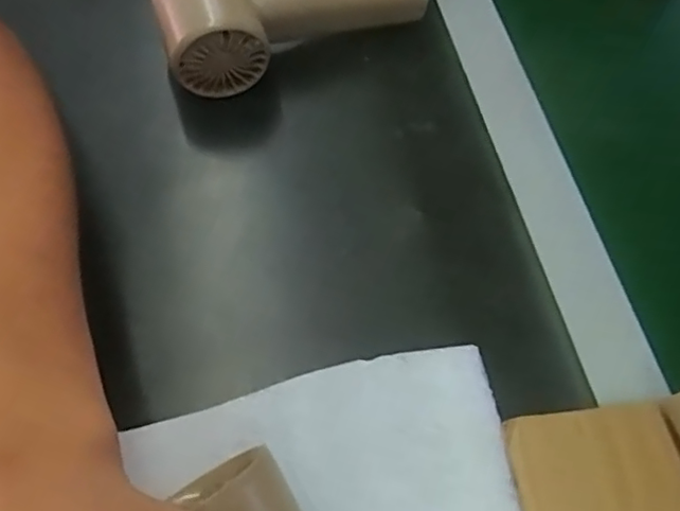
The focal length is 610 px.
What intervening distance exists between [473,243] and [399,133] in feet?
0.269

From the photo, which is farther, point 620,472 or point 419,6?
point 419,6

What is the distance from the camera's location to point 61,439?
15.6 centimetres

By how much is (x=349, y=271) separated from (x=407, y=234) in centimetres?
3.6

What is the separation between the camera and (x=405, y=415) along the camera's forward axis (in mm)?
266

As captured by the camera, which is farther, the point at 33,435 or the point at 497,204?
the point at 497,204

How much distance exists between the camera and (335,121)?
35.3cm

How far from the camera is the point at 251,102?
35.4 cm

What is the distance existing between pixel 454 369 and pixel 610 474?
0.241 feet

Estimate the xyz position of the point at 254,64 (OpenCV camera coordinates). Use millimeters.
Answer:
(-48, -108, 338)

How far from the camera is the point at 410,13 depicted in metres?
0.366

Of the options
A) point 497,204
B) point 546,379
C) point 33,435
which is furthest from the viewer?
point 497,204

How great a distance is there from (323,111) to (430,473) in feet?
0.676

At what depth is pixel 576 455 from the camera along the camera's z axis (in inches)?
10.06

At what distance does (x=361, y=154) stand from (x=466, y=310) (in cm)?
10.6

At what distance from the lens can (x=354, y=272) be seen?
1.046ft

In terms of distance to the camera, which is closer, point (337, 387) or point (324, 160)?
point (337, 387)

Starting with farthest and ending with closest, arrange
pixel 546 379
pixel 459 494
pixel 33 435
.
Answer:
pixel 546 379, pixel 459 494, pixel 33 435

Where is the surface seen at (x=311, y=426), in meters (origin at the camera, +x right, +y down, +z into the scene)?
(-0.012, 0.072, 0.260)

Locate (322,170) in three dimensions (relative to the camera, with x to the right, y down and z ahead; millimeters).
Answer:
(-10, -48, 339)

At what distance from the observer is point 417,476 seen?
256mm

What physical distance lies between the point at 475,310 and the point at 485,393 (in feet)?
0.152

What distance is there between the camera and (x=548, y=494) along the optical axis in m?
0.252
